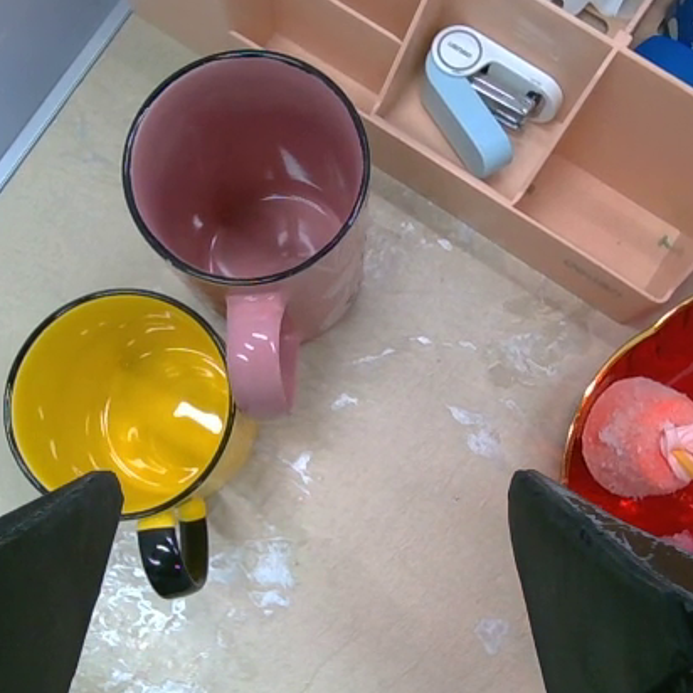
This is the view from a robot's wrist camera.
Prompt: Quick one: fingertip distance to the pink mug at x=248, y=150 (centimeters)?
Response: 18.6 centimeters.

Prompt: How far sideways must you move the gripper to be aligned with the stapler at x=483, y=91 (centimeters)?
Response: Right: 7.3 centimeters.

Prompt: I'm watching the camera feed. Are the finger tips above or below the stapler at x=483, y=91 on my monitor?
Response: Below.

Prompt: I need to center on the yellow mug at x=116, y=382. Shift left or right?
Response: Left.

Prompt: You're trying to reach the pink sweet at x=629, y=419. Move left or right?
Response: Right.

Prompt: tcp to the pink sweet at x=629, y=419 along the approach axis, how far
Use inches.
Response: 3.9 inches.

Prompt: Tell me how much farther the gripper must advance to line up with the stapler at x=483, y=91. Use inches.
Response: 8.8 inches.

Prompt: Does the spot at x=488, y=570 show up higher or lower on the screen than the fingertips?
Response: Lower.

